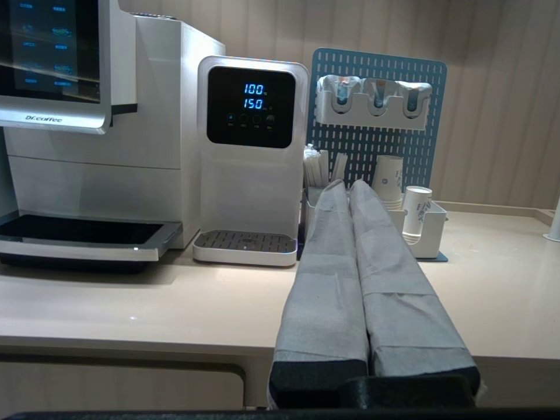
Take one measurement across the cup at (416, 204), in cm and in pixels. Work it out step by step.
Real size ≈ 10.0 cm
Opposite edges: (414, 236), (418, 186)
Size in the image = √((418 − 414)² + (236 − 186)²) = 50 px
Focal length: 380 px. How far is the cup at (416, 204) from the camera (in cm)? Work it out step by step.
Depth = focal length × real size / size in the image = 380 × 10.0 / 50 = 76.0 cm
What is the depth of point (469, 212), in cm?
116.7
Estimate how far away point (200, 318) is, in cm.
52.3
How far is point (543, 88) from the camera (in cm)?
108.4
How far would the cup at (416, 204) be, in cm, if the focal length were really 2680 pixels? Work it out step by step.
Depth = focal length × real size / size in the image = 2680 × 10.0 / 50 = 536.0 cm
